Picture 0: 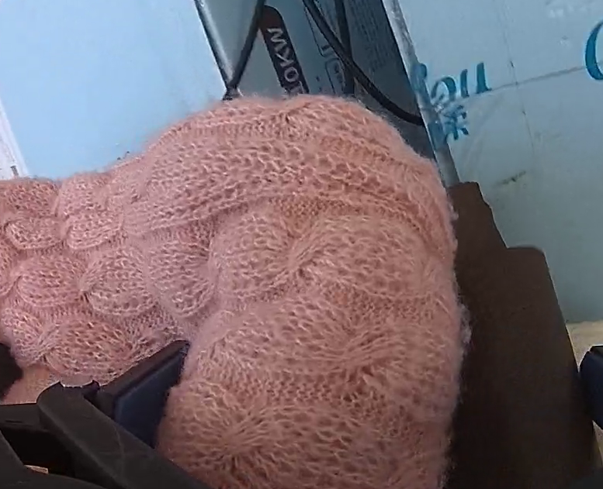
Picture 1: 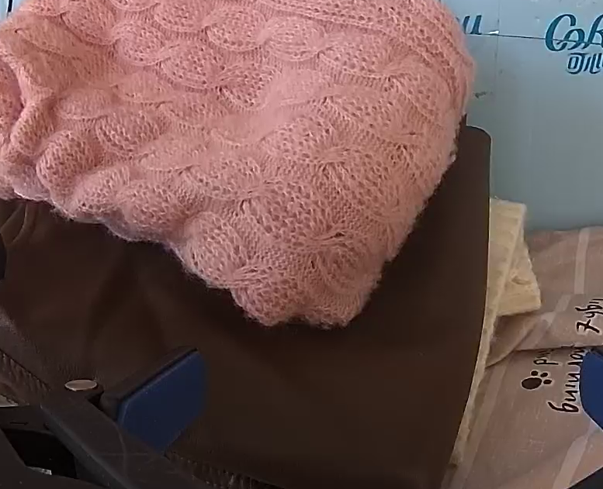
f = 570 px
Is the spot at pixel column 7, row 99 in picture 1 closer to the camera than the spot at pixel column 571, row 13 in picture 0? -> no
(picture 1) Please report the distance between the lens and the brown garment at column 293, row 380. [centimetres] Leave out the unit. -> 18.7
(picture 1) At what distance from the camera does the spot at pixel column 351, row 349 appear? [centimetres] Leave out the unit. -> 19.2
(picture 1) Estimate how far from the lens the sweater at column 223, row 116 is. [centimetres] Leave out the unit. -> 22.1
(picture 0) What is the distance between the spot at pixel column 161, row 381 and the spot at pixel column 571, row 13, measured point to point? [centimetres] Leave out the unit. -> 16.0
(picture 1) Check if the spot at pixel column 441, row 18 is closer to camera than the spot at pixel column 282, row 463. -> no
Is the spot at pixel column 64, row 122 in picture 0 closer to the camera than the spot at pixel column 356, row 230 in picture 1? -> no
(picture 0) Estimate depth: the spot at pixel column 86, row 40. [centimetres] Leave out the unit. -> 27.5
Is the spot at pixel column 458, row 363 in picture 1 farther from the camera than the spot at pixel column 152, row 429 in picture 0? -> yes
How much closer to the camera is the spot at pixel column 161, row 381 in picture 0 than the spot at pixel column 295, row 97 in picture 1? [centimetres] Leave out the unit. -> 8.5
